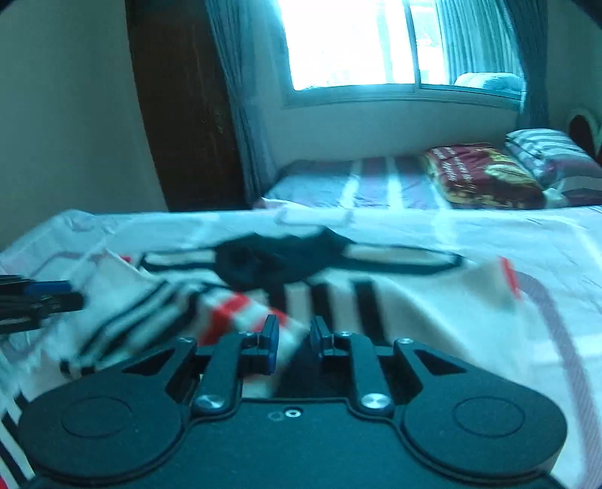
pixel (496, 354) camera range	0.16 meters
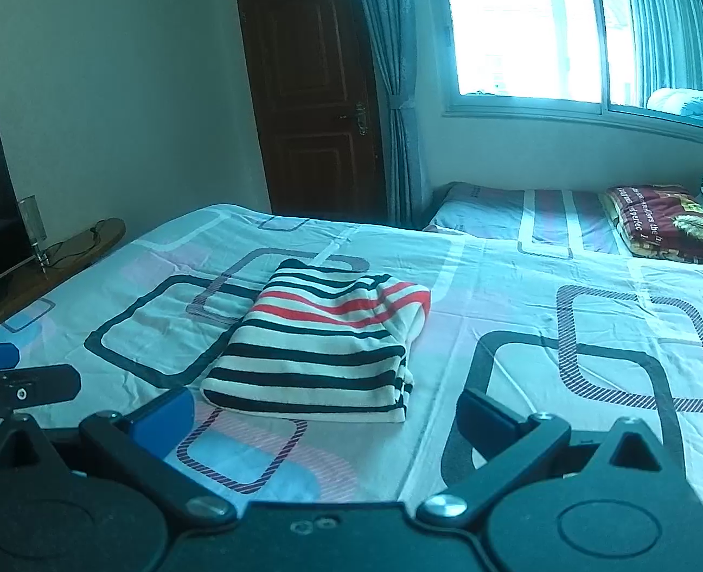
pixel (376, 368) camera range	0.42 meters
